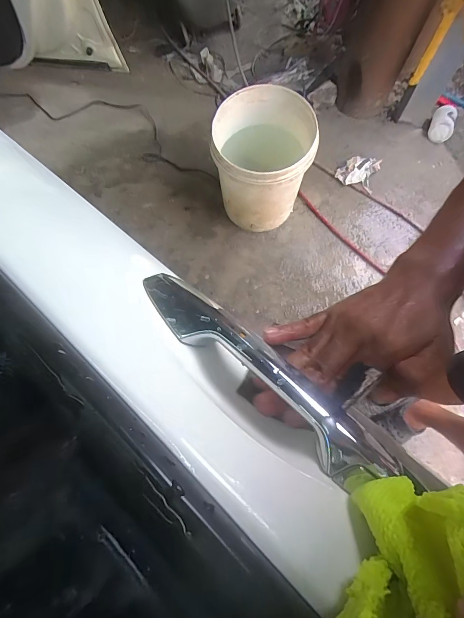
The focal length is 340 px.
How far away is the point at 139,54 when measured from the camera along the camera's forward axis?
64.25 inches

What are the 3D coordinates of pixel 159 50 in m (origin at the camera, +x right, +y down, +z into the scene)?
(-0.347, -1.229, 1.618)

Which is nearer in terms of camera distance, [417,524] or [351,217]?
[417,524]

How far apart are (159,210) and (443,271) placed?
1.216 m

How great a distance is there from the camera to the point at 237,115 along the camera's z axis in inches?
41.34

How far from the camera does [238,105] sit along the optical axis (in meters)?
1.031

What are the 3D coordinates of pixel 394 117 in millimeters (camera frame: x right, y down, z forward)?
(678, -799, 1420)

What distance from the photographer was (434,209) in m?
1.332

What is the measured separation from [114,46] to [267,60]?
80.4 centimetres

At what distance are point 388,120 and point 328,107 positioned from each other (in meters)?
0.259

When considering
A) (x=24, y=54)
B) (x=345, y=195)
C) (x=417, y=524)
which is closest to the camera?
(x=417, y=524)

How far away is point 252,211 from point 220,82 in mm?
778

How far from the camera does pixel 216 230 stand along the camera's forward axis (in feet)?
4.283

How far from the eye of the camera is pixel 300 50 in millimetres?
1535

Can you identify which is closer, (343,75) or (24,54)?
(24,54)

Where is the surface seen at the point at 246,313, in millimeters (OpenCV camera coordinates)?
(53, 16, 1208)

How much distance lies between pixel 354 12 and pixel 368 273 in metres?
1.032

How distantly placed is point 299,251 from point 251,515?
1.195 meters

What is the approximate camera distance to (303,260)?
4.142ft

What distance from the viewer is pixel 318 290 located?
1223mm

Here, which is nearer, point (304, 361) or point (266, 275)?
point (304, 361)

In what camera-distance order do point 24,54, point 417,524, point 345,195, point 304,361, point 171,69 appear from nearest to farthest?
point 417,524 → point 304,361 → point 24,54 → point 345,195 → point 171,69

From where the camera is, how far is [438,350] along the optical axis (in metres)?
0.236
